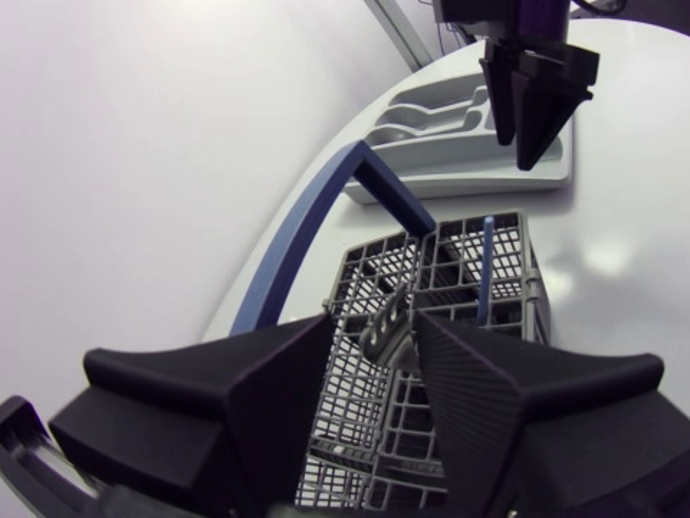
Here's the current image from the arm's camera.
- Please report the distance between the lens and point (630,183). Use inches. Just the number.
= 9
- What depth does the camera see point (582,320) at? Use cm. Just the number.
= 22
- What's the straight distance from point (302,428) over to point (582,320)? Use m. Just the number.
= 0.25
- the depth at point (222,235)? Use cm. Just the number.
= 68
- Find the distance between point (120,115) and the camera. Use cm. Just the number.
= 49
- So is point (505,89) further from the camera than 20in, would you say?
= No.
